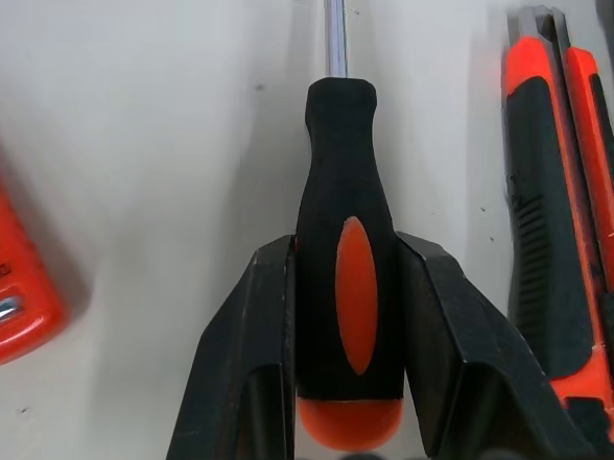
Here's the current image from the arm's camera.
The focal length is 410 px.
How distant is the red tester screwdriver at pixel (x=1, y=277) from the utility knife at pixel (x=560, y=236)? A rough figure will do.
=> 124 millimeters
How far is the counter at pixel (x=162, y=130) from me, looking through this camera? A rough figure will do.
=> 113 millimeters
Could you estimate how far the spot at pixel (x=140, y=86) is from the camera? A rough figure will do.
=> 117 millimeters
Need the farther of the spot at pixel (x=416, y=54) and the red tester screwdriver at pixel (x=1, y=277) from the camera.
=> The spot at pixel (x=416, y=54)
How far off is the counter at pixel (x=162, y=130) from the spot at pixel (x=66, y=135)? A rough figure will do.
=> 25 millimeters
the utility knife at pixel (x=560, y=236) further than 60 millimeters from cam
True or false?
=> True
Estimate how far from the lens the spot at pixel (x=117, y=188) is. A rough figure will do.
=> 107 millimeters
